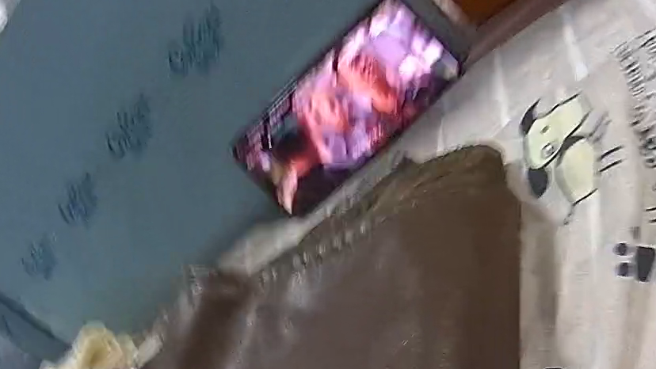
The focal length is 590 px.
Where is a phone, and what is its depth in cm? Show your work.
Pixel: (389, 70)
Opposite edges: (309, 68), (382, 148)
Apparent size = sqrt((382 - 309)^2 + (148 - 68)^2) = 108 px
True size: about 7.5 cm
Depth = focal length * true size / apparent size = 590 * 7.5 / 108 = 41.0 cm
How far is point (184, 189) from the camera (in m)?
0.46
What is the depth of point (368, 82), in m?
0.39
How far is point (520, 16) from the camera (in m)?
0.36
